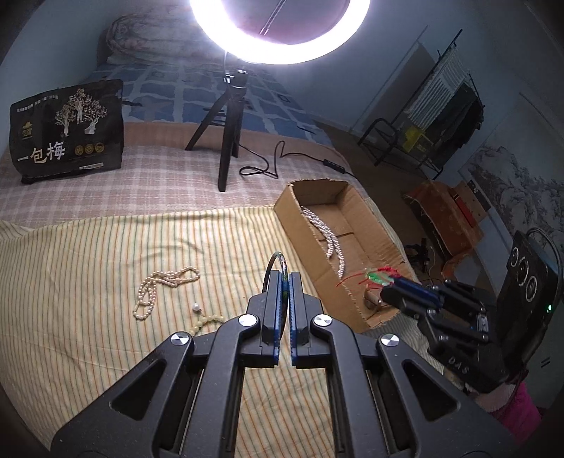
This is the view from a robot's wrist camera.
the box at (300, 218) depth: 316 millimeters
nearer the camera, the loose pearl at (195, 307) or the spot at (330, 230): the loose pearl at (195, 307)
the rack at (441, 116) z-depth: 1609 millimeters
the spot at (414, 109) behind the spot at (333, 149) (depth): 797 millimeters
